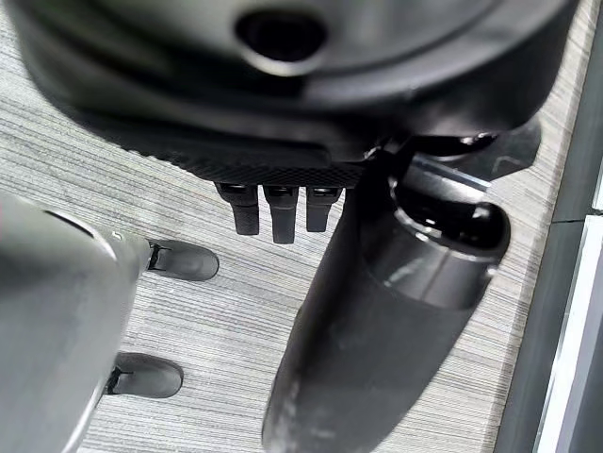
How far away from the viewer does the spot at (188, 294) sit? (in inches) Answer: 21.5
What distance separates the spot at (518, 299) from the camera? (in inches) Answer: 30.8
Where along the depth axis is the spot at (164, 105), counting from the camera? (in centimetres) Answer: 5.0
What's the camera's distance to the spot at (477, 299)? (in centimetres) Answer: 6.6
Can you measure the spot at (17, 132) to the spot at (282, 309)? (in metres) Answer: 0.558
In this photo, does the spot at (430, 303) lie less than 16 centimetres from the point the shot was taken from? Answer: yes
